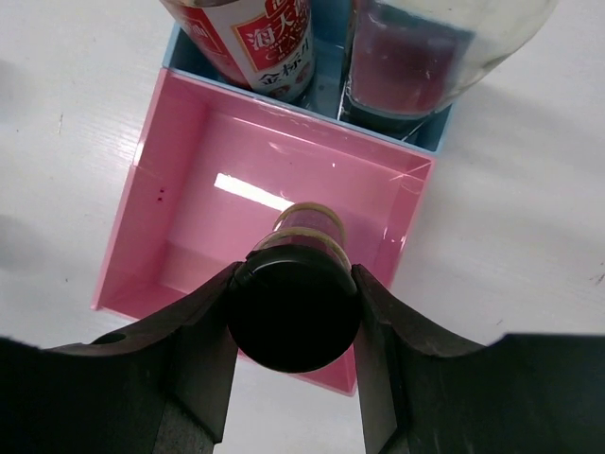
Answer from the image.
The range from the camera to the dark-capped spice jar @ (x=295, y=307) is 0.110 meters.
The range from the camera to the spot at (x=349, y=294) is 0.110 meters.
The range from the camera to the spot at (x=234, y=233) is 0.287 meters.
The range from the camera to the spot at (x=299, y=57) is 0.202 meters.
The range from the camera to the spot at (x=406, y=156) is 0.222 meters.
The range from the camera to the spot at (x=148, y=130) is 0.214 meters.
